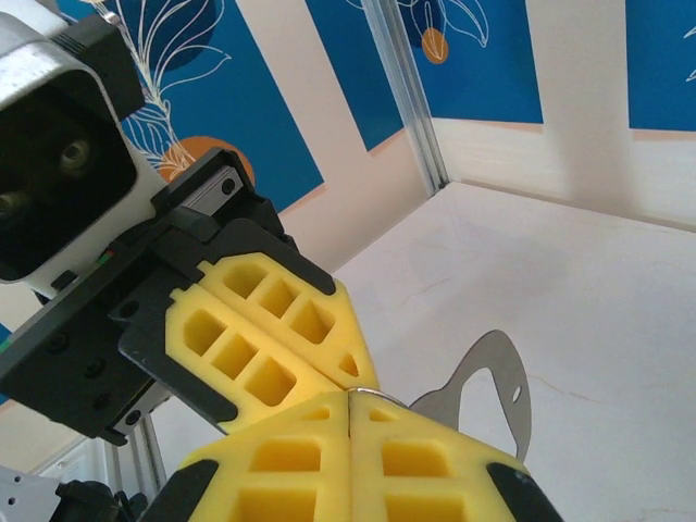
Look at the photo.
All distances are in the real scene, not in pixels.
Q: distance between point [212, 83] and point [262, 186]? Answer: around 0.179 m
Please tell me the depth of point [127, 153] as seen from the camera. Answer: around 0.107 m
Depth reading at point [57, 131]? Answer: around 0.086 m
Which object, point [486, 128] or point [607, 399], has more distance to the camera? Answer: point [486, 128]
